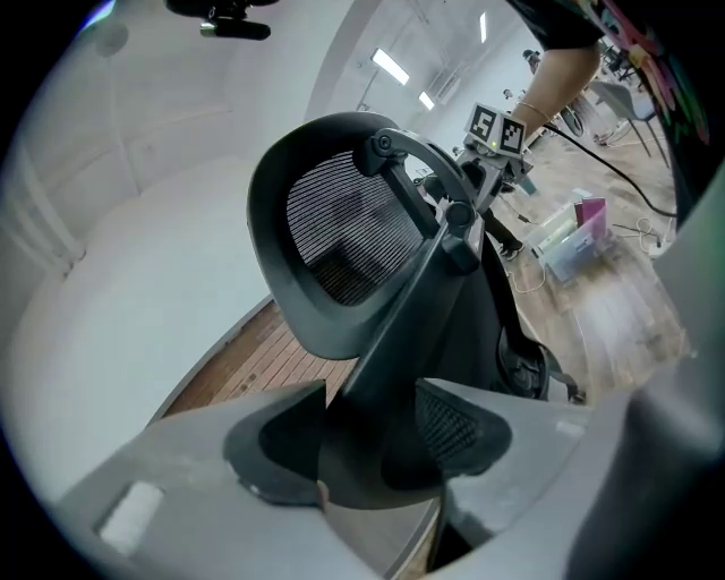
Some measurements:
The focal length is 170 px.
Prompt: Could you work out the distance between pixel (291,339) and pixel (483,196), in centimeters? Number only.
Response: 99.5

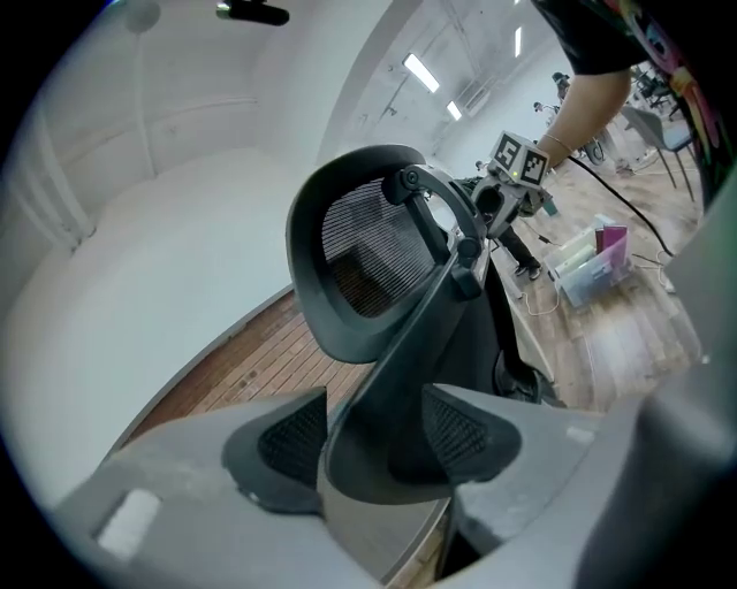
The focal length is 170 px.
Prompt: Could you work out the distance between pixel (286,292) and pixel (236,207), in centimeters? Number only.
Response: 70.0

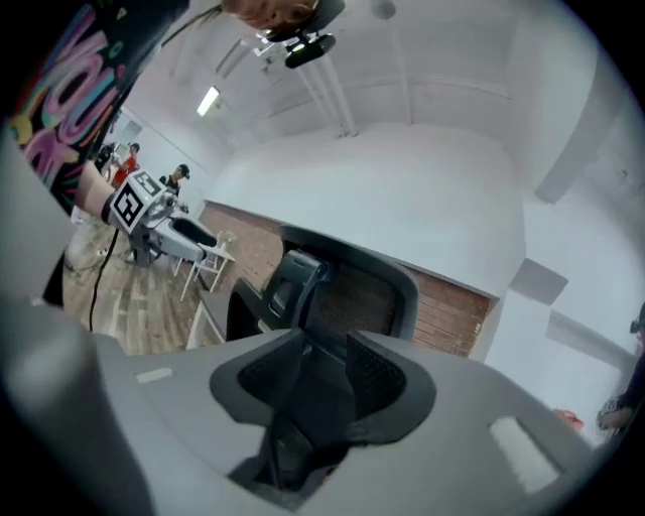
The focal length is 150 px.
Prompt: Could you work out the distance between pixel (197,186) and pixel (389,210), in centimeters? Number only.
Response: 485.6

